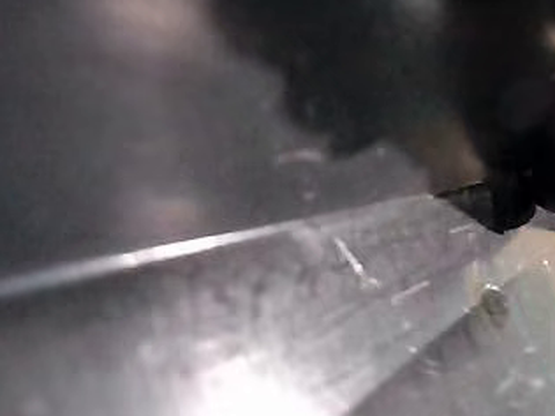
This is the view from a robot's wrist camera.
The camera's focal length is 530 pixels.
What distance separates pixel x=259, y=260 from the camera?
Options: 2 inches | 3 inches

3 inches

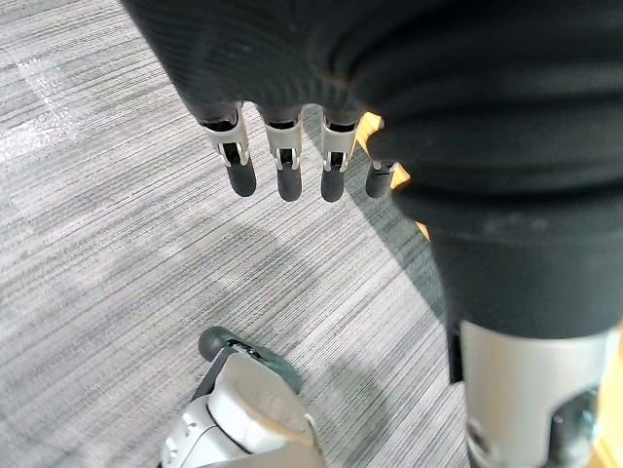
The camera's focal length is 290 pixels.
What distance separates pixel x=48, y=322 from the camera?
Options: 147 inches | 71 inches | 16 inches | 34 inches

16 inches

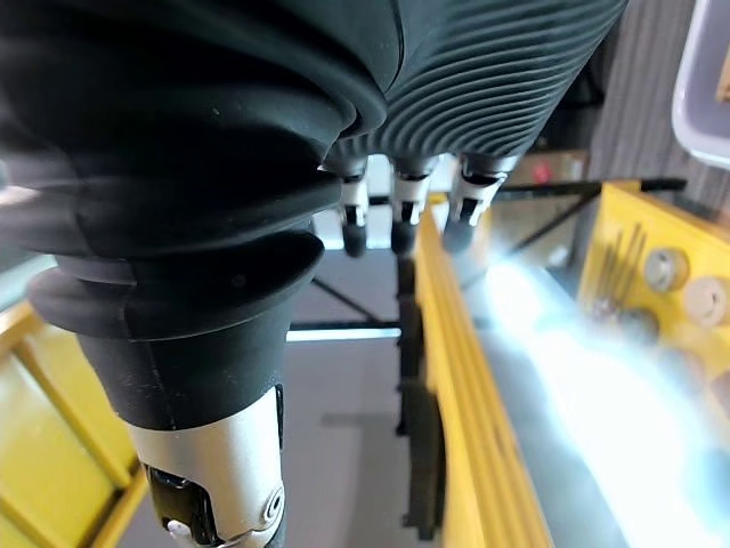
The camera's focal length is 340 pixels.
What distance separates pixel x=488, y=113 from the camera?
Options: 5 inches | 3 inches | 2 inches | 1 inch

3 inches

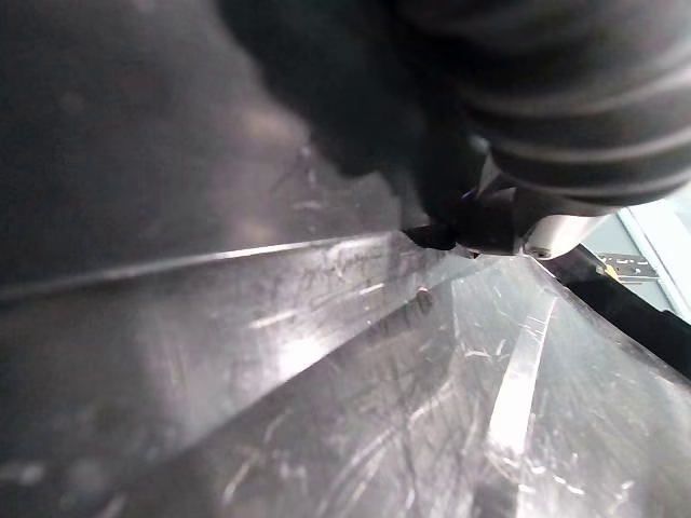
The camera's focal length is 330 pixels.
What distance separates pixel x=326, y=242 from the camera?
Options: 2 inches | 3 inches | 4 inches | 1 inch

3 inches

